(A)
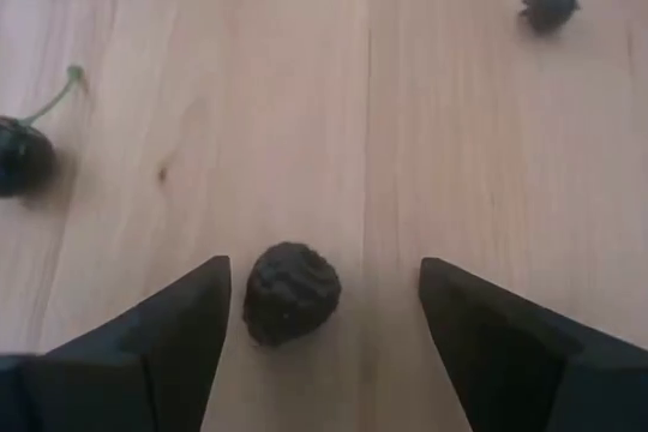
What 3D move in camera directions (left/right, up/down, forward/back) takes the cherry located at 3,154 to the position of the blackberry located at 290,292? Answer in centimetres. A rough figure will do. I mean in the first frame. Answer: 8 centimetres to the right / 4 centimetres down / 1 centimetre back
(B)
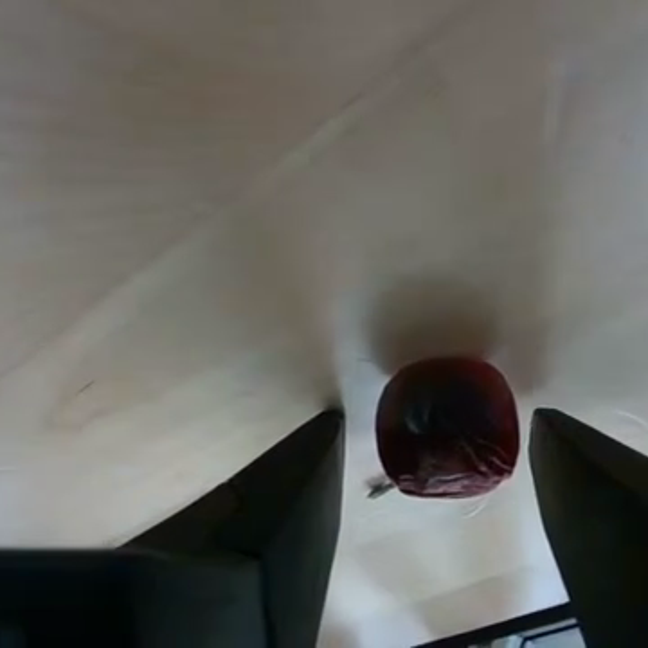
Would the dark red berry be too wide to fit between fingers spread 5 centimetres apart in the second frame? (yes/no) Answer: No
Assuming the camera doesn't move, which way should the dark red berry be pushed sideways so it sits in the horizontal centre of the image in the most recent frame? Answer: Left
